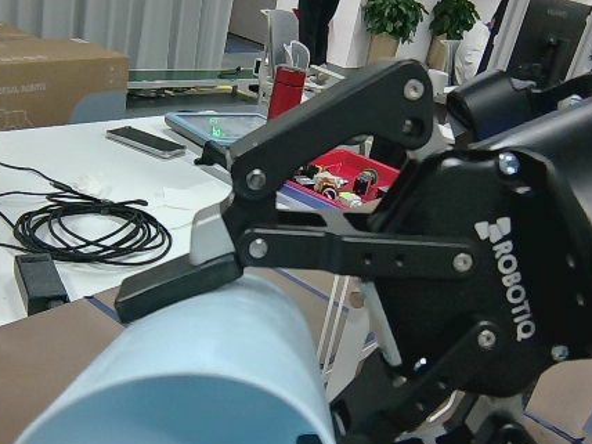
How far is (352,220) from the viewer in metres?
0.20

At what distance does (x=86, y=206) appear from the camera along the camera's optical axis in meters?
1.04

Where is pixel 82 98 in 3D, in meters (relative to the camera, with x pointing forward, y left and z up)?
(3.124, 1.034, 0.595)

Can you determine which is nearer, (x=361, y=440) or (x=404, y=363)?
(x=361, y=440)

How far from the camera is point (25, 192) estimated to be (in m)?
1.07

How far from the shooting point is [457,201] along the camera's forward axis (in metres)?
0.18

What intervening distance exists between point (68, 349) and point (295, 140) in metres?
0.51

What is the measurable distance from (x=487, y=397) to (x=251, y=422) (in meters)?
0.08

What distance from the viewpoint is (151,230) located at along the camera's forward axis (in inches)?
40.66

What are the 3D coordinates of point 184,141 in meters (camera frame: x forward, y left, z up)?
(1.448, 0.250, 0.180)

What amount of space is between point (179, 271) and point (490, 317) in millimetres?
92

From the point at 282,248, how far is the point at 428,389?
61mm

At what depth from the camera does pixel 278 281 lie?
2.679ft

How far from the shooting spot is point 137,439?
186 millimetres

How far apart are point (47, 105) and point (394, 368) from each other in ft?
10.05

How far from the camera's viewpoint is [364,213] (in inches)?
7.77

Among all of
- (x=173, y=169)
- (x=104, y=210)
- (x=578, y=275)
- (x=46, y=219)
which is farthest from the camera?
(x=173, y=169)

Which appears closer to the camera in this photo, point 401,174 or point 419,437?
point 401,174

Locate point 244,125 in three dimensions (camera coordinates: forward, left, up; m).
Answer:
(1.566, 0.126, 0.235)

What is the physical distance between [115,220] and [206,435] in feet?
2.90

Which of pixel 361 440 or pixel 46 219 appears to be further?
pixel 46 219

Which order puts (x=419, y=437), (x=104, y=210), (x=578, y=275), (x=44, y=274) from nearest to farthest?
(x=578, y=275), (x=419, y=437), (x=44, y=274), (x=104, y=210)

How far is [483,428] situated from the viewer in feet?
0.68
